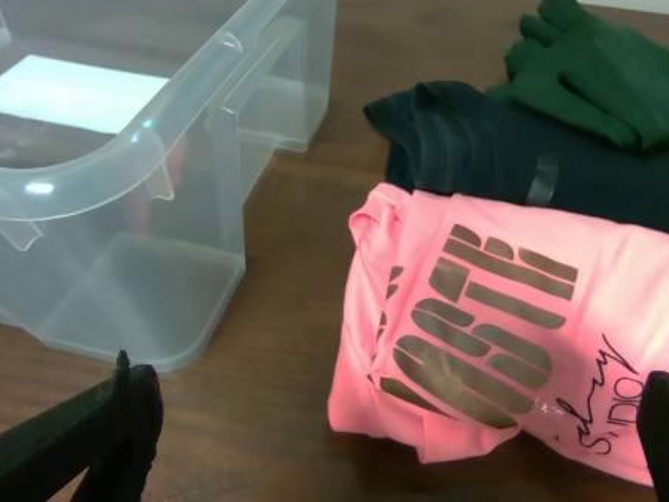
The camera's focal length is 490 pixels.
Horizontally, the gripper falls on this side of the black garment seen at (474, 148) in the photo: left
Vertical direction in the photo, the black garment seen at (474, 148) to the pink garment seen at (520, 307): down.
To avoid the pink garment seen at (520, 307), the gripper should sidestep left.
